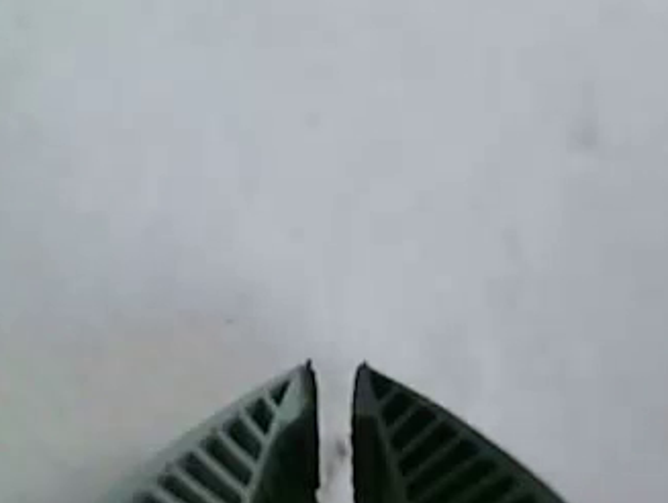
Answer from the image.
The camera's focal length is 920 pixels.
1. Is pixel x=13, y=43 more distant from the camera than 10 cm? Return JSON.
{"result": true}
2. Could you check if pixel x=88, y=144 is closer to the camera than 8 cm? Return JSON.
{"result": false}
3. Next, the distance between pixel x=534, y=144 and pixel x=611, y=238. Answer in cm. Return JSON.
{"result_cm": 2.5}
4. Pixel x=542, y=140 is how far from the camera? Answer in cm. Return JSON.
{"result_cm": 19.2}
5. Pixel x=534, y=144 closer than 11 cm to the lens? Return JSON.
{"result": false}
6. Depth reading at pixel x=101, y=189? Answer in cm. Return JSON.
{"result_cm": 18.5}
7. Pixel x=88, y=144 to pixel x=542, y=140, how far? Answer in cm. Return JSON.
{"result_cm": 9.3}
